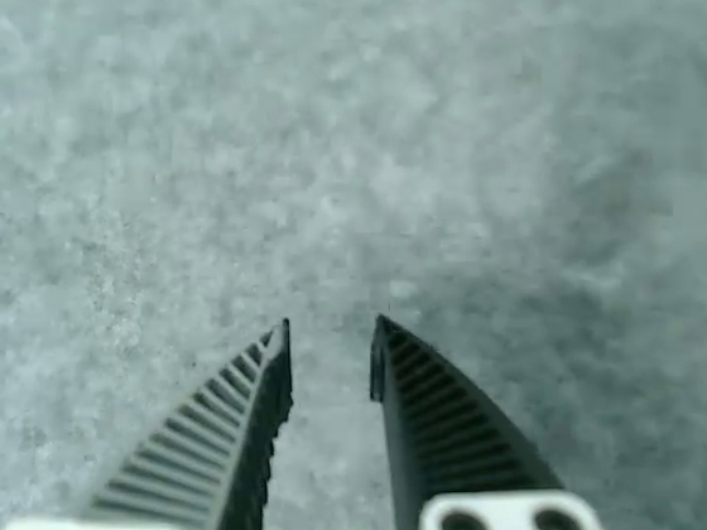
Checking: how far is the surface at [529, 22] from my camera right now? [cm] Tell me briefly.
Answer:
The camera is 16.6 cm from the surface at [529, 22].
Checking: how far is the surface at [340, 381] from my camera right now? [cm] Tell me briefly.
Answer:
The camera is 16.5 cm from the surface at [340, 381].
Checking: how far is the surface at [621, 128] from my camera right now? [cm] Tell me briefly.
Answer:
The camera is 16.3 cm from the surface at [621, 128].
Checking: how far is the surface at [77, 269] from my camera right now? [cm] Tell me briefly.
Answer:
The camera is 18.9 cm from the surface at [77, 269].
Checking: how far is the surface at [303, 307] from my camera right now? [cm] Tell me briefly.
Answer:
The camera is 17.1 cm from the surface at [303, 307].
